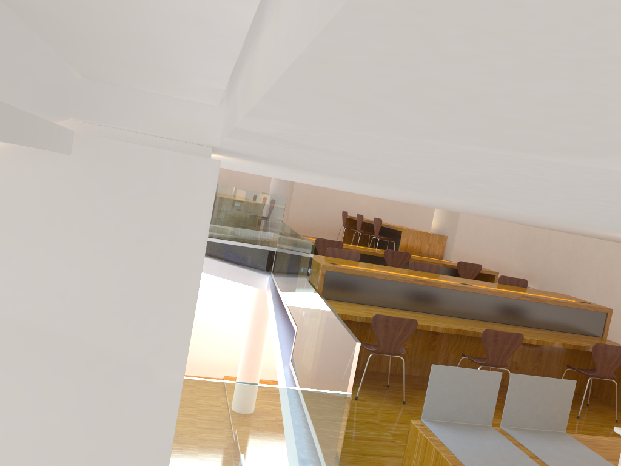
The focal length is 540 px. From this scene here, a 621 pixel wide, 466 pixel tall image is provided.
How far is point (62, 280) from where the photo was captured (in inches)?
46.9

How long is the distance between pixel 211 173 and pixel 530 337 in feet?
14.3

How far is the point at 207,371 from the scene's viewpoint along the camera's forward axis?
11640 millimetres

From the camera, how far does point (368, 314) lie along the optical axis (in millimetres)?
4559

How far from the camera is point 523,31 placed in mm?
216

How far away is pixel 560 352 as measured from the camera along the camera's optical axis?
5.47 meters

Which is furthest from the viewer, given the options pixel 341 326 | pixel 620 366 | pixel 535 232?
pixel 535 232

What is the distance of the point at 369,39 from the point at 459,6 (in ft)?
0.21

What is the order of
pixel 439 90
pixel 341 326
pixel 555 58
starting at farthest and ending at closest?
pixel 341 326
pixel 439 90
pixel 555 58

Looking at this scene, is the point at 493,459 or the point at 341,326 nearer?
the point at 493,459

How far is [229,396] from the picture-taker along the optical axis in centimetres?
273

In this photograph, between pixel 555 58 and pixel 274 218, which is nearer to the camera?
pixel 555 58

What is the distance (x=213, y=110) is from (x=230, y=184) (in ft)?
33.8

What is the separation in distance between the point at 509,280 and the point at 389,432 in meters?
3.26

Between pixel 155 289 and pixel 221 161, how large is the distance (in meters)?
0.85

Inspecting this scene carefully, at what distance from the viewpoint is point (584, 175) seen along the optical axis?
1.97 feet

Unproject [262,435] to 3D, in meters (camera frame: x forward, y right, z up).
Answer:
(2.79, -0.25, -1.05)

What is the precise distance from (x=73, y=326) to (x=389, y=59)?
1.12m

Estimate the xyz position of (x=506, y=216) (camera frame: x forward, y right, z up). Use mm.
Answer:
(2360, 858, 71)

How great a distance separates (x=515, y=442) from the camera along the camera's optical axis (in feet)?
9.95

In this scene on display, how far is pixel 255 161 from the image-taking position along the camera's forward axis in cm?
153

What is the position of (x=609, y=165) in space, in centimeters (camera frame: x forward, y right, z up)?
(50, 28, 6)
